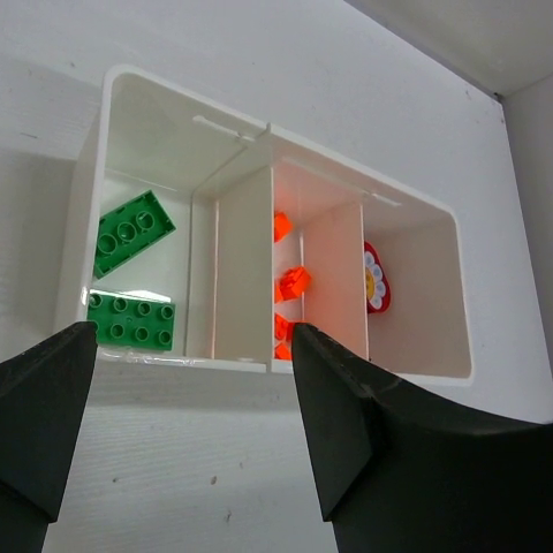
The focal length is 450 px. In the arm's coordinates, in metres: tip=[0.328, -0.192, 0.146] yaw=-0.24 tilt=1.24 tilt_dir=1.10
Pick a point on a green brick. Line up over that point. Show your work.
Green brick: pixel (138, 224)
Spot straight below the gripper: (138, 349)
Gap right in the picture ≈ 0.028 m
Gap up in the picture ≈ 0.091 m
Picture right, in the arm's axes = (cos(yaw), sin(yaw)) = (cos(-0.24), sin(-0.24)) = (0.971, -0.238)
Picture up, in the arm's axes = (-sin(yaw), cos(yaw)) = (0.238, 0.971)
Move = gap right · picture right + gap up · picture up = 0.028 · (0.971, -0.238) + 0.091 · (0.238, 0.971) = (0.049, 0.082) m
Goal = tip + move = (0.328, -0.192) + (0.049, 0.082) = (0.377, -0.110) m
Length of the move = √(0.049² + 0.082²) = 0.096 m
Lined up already (within 0.02 m)? 0.096 ≥ 0.02, so no
